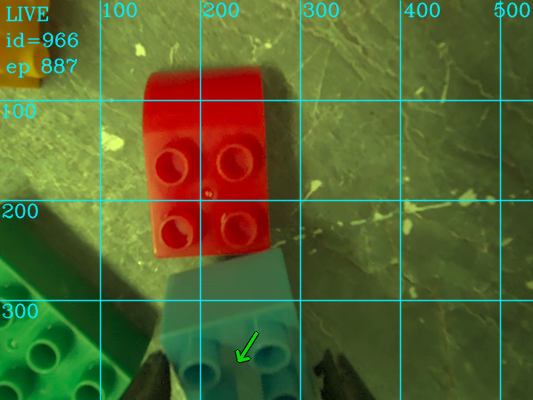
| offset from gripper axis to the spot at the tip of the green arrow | 0 centimeters left / 1 centimeter up |
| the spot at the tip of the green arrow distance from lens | 8 centimeters |
